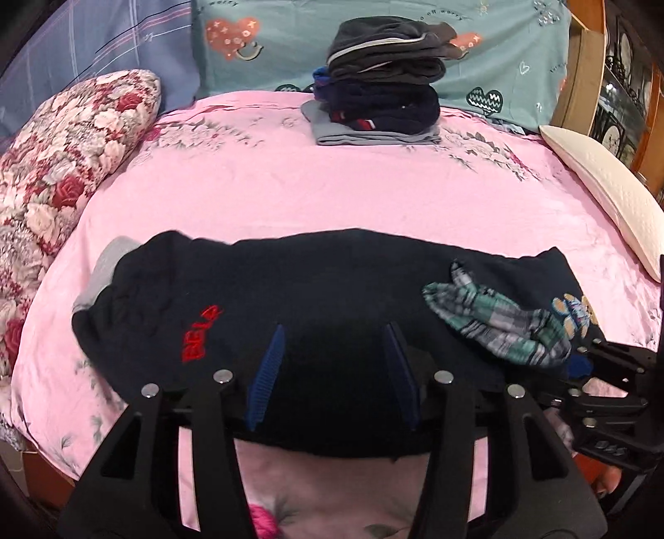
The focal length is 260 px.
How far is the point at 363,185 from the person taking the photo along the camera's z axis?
12.34 inches

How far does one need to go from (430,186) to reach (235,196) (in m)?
0.259

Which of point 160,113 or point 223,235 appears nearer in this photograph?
point 223,235

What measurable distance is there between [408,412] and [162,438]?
7.6 centimetres

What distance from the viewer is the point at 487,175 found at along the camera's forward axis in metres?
0.375

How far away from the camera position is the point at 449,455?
0.143 feet

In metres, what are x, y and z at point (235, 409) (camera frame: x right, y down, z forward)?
(-0.029, 0.043, 0.063)

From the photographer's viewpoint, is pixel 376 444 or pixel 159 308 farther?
pixel 159 308

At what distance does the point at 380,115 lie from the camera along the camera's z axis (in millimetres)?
378

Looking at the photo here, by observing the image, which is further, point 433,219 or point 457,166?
point 457,166

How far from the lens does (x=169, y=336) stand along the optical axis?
0.141m

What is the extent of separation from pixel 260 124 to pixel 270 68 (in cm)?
22.9

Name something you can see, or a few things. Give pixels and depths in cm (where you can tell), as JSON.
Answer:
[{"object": "white pillow", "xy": [614, 199]}, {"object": "pink bed sheet", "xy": [332, 191], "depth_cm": 30.1}, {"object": "floral pillow", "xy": [62, 166]}, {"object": "plaid-lined cuff", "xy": [498, 328]}]

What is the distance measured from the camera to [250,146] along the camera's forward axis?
375 millimetres

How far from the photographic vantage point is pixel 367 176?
32.8 centimetres

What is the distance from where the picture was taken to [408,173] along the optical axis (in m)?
0.342

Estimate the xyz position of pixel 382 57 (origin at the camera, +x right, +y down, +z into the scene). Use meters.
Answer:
(0.075, -0.307, 0.281)

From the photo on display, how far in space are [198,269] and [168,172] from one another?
0.268 meters
